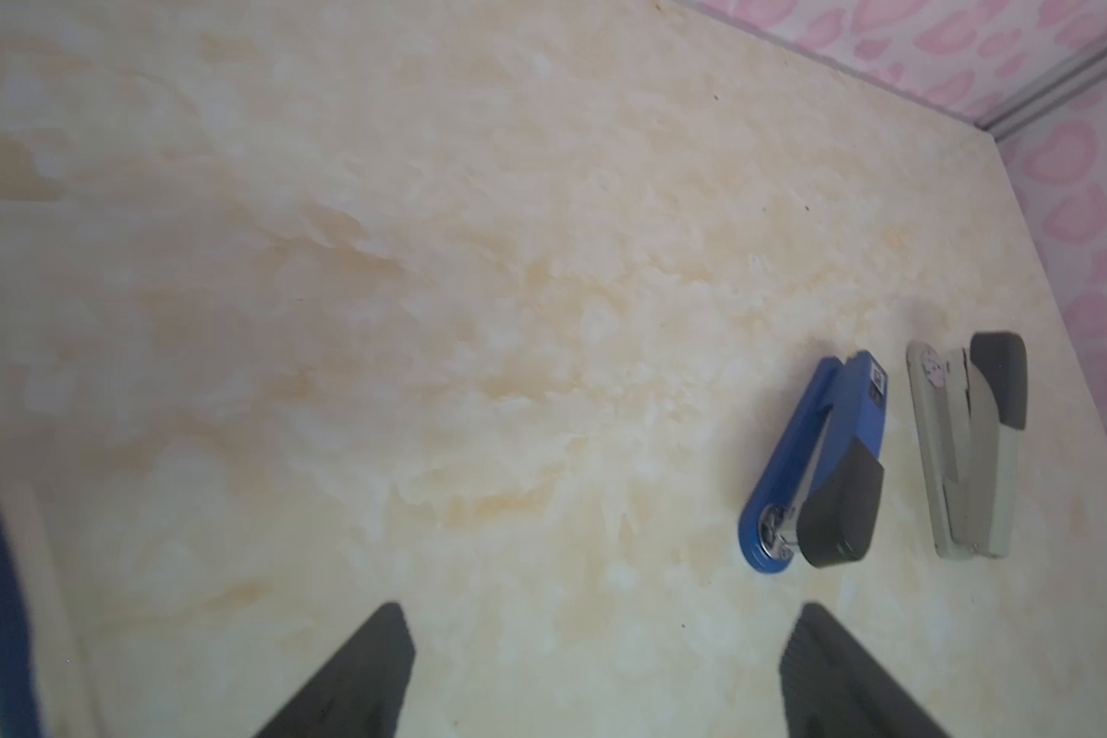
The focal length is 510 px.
(1) Measured side to side, is the blue stapler @ 811,507 larger than 0.1m?
[A] No
[B] Yes
Solution: A
(2) Can u tell how long the blue stapler @ 811,507 is
[A] 0.132m
[B] 0.064m
[C] 0.015m
[D] 0.031m
Solution: A
